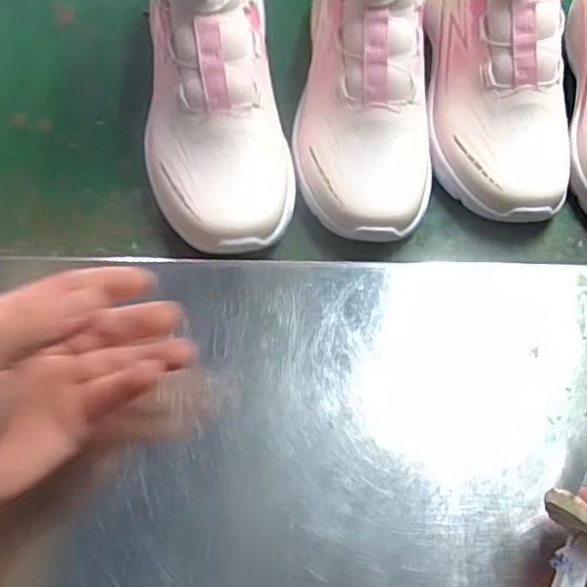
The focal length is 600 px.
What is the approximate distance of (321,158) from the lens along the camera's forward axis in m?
0.41

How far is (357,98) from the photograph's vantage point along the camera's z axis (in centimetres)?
40.3

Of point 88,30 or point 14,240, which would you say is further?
point 88,30

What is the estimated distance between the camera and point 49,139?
0.47m

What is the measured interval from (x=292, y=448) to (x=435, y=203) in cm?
21.5

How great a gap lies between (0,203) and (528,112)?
368 millimetres

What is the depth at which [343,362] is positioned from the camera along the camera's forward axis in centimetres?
35.4

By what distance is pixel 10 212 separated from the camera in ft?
1.44

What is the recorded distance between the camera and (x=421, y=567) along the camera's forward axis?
0.991 feet

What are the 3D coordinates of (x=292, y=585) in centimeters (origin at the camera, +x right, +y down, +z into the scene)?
(-0.1, 15.1, 30.3)

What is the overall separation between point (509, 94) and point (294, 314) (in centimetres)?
21.0

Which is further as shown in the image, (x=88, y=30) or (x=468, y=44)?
(x=88, y=30)

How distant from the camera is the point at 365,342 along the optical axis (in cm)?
36.1

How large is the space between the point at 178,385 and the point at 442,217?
0.730 ft

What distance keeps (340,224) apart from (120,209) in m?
0.16

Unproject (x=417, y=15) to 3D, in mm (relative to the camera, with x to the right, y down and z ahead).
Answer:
(81, -178, 393)

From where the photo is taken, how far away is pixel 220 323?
36.7 centimetres

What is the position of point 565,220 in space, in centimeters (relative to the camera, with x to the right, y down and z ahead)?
(20.0, -5.4, 43.2)

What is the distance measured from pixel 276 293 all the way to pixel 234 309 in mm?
28

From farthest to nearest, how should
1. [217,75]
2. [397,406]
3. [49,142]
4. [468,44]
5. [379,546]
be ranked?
[49,142]
[468,44]
[217,75]
[397,406]
[379,546]

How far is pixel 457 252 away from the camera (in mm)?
424

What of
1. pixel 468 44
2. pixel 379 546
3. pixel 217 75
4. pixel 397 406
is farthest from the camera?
pixel 468 44

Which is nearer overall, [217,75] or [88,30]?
[217,75]
